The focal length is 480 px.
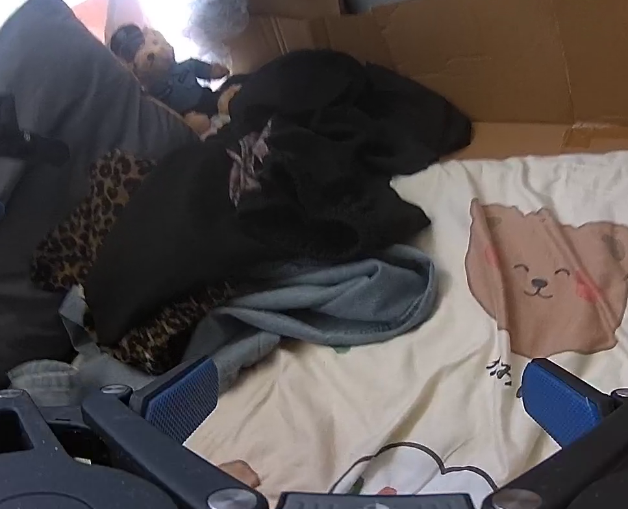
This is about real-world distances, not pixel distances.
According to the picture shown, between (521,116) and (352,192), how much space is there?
13.30 inches

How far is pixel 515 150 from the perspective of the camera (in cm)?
62.1

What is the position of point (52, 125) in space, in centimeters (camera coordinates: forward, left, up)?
(61.6, 38.9, 18.4)

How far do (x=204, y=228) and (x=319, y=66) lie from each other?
1.357ft

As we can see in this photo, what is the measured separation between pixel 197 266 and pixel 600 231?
1.321ft

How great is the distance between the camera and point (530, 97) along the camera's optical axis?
0.634 metres

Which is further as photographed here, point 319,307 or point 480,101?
point 480,101

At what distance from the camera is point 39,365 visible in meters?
0.504

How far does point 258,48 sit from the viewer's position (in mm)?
877

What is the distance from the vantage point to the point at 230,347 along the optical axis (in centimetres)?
48.1

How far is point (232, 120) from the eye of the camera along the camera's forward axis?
2.606ft

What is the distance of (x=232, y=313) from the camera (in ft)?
1.575

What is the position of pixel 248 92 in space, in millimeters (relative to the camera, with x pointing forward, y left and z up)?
(772, 114, 268)

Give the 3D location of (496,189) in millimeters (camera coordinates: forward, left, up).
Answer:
(532, -211, 76)

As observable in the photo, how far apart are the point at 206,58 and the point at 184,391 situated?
3.013 feet

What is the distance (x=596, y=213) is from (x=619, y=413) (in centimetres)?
43.9

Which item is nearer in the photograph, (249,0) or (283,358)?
(283,358)

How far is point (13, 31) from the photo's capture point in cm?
61.1

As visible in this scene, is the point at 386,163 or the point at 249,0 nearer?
the point at 386,163

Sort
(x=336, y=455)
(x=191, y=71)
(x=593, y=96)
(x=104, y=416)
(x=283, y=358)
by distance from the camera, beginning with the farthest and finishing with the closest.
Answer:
(x=191, y=71) > (x=593, y=96) > (x=283, y=358) > (x=336, y=455) > (x=104, y=416)

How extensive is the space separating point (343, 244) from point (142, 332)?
8.95 inches

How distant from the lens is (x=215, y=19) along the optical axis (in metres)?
0.768

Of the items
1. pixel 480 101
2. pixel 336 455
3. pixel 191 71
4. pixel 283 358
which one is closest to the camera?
pixel 336 455
